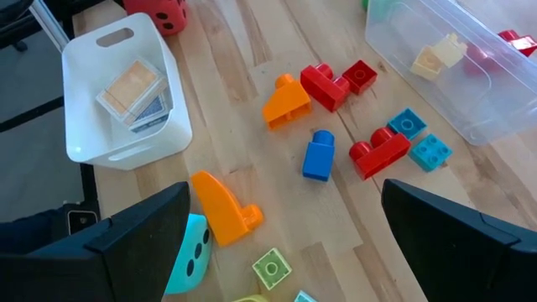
Since the red stud block at (329, 91) won't move, the white bin at (92, 128) must go to the right in the image to meet it.
Carrying the white bin at (92, 128) to the blue peg block at (405, 124) means a horizontal move to the right in the frame.
